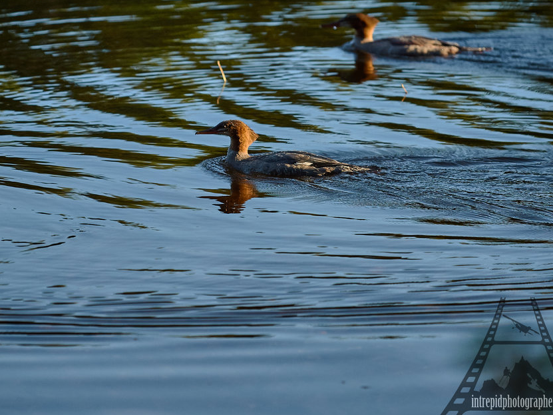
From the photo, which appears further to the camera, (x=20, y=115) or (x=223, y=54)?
(x=223, y=54)

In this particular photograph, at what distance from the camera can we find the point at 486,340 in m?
5.09

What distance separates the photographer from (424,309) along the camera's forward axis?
259 inches

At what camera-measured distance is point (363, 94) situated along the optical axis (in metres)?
15.3

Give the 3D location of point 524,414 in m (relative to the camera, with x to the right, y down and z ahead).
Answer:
(0.88, 0.74, 2.87)

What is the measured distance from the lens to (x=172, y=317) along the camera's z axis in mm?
6607

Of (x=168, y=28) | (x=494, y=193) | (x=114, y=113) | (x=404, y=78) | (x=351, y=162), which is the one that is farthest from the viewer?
(x=168, y=28)

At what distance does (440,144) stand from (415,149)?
0.44 meters

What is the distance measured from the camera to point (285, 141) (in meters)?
12.5

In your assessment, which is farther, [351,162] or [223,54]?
[223,54]

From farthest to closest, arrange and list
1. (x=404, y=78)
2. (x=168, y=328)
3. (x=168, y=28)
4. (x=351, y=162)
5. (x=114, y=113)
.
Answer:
(x=168, y=28) > (x=404, y=78) > (x=114, y=113) > (x=351, y=162) > (x=168, y=328)

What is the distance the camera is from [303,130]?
13.0 m

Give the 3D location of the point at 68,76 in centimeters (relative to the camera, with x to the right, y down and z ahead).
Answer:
(-439, -275, 1683)

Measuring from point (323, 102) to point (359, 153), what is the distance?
3.13m

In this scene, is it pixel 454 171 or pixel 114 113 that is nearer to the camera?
pixel 454 171

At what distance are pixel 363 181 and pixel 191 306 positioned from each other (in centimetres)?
416

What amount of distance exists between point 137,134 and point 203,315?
6.83 metres

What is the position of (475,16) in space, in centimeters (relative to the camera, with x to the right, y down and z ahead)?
(546, -522, 2203)

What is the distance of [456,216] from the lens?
29.2ft

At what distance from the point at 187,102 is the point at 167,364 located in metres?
9.49

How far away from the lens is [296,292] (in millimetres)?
6991

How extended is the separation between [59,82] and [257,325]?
11.4 meters

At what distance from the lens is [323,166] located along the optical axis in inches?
421
